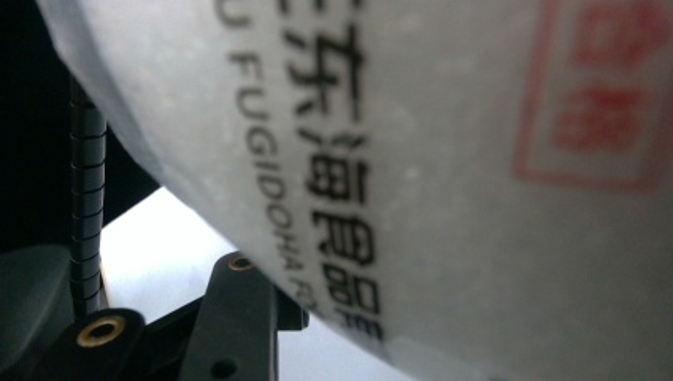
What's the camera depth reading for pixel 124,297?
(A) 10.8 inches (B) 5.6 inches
(A)
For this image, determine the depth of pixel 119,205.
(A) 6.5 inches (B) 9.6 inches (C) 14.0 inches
(C)
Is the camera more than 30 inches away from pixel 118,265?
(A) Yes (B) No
(B)
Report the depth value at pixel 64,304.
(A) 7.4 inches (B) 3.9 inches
(A)
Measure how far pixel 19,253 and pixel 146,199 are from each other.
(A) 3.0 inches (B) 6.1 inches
(B)
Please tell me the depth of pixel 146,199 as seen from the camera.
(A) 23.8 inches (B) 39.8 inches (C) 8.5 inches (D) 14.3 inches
(D)
